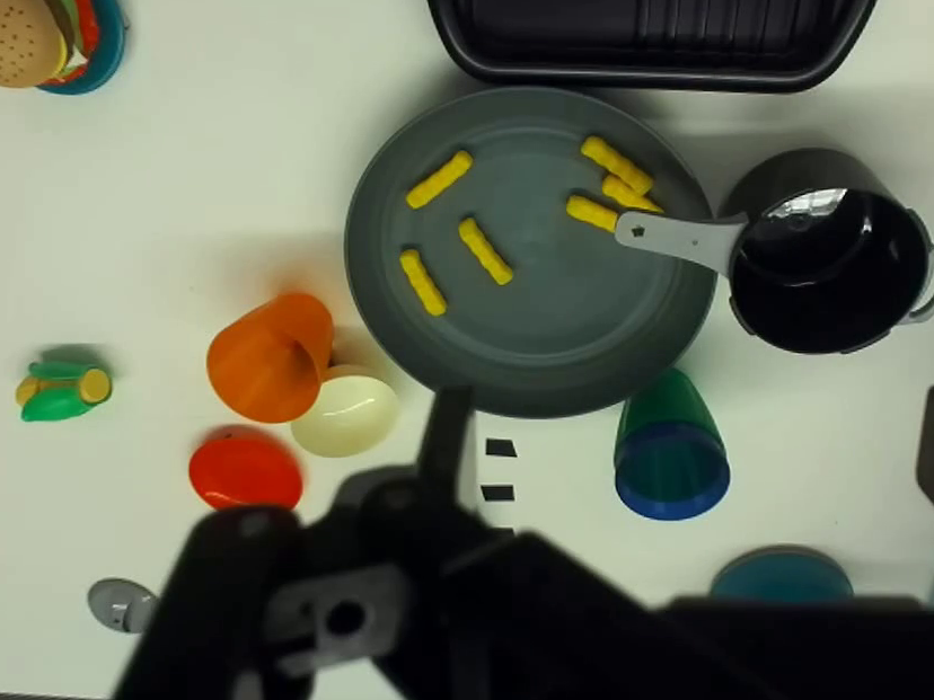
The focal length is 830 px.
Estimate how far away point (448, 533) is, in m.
0.11
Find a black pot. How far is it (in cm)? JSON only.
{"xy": [824, 259], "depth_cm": 55.8}
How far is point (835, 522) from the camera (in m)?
0.69
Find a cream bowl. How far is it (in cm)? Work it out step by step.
Location: (346, 410)
Edges: (316, 454), (381, 380)
Size in pixels = √((381 − 316)² + (454 − 380)²) = 98 px
True size ≈ 7.5 cm
Distance from the camera = focal length × true size / size in pixels = 830 × 7.5 / 98 = 63.5 cm
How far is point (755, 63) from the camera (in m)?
0.49
